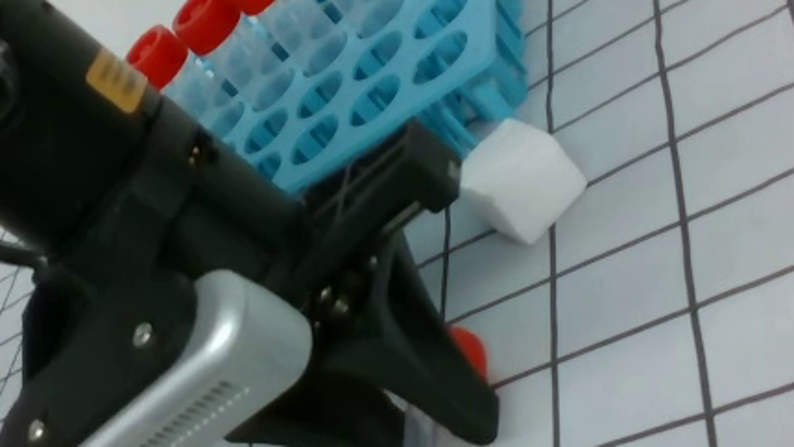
Input: Is the white block at (519, 178) too broad to fit between fingers with a 2 inches opening? Answer in JSON.
Output: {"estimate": false}
Input: Does the white block at (519, 178) have to shift right or left so it's in the horizontal middle of the photo? Answer in JSON.
Output: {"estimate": "left"}
